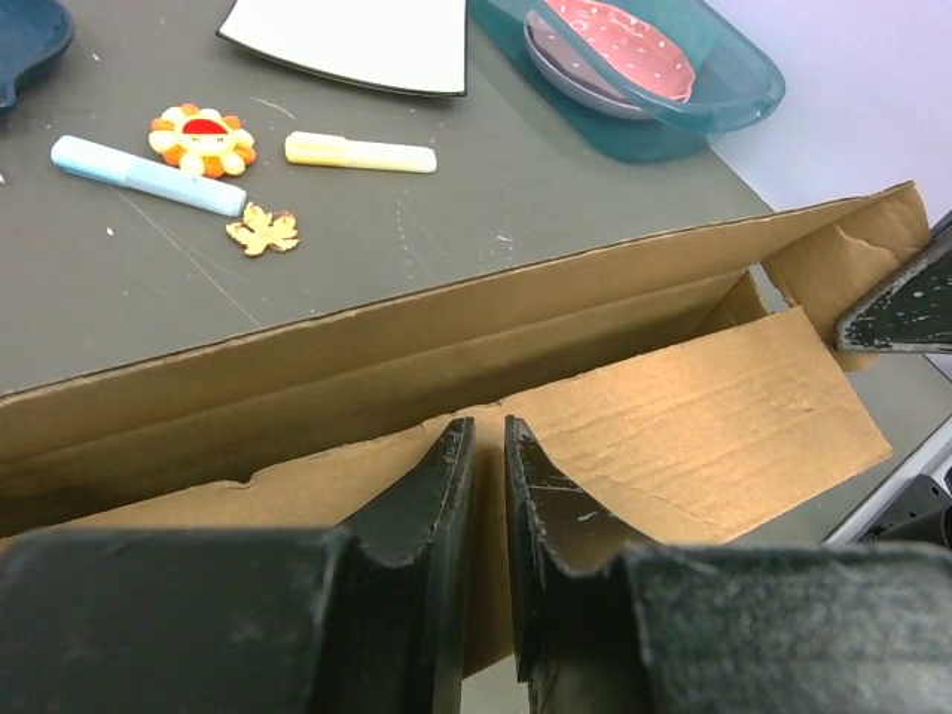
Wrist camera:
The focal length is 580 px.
- Which side of the blue tube do I nudge, right or left, so it ends up farther from the middle of the image?
- Right.
- With a left-right mirroring error, which side of the gripper would the blue tube show up on in the camera image, left or right?
- Right.
- Which direction, right or left, would you tug the box at 702,412 to get it nearer the middle of the image?
- Left.
- If the box at 702,412 is the target, which direction of camera turn would correct the aim, left or right?
- Right.
